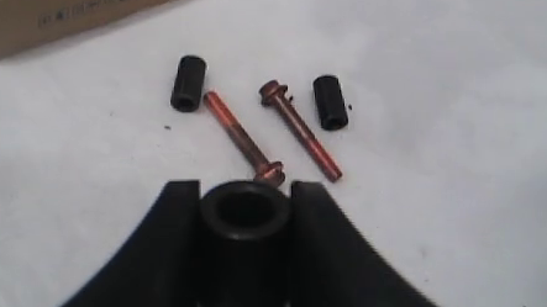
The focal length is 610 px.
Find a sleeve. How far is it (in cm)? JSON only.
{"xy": [245, 289], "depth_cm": 10.2}
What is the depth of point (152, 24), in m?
0.417
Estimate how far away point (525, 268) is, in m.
0.352
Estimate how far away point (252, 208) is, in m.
0.111
